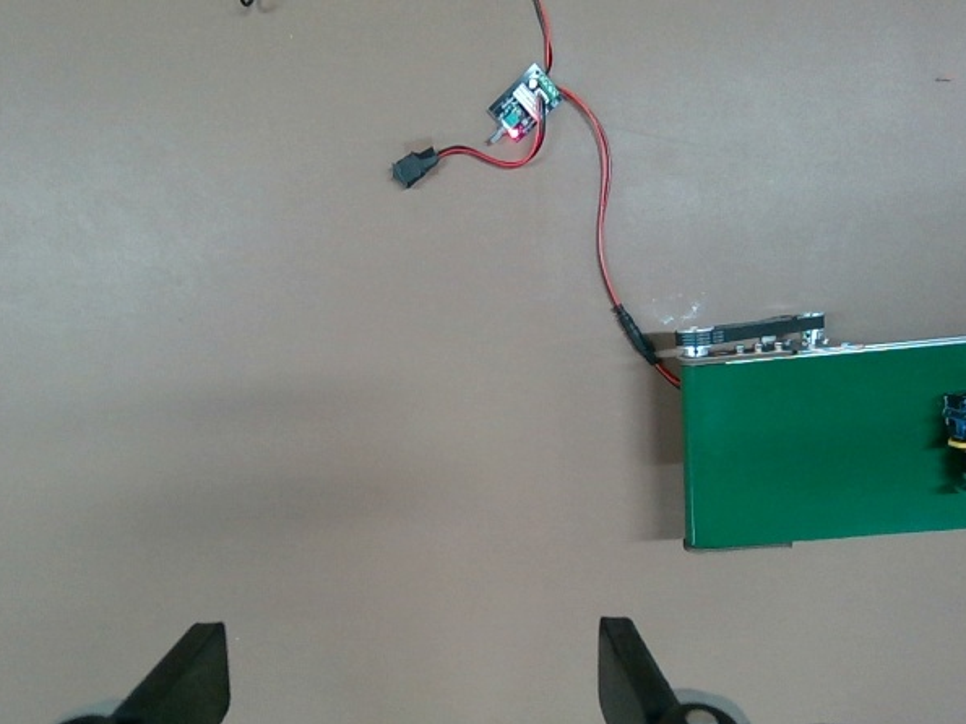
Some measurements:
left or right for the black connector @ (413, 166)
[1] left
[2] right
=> 1
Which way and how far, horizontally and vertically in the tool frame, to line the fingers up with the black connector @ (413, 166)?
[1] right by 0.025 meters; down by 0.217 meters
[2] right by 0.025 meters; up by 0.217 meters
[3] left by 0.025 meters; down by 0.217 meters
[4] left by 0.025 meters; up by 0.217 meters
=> 4
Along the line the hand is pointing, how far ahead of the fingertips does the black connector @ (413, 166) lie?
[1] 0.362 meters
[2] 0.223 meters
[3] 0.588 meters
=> 1
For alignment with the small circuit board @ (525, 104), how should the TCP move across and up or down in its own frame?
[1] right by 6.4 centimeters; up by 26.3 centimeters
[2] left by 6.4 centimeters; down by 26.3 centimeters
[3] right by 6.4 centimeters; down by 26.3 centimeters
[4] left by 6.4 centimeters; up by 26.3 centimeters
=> 1
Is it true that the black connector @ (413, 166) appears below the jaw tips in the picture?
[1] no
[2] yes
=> 1
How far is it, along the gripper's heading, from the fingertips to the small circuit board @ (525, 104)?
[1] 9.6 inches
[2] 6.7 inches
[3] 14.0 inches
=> 3
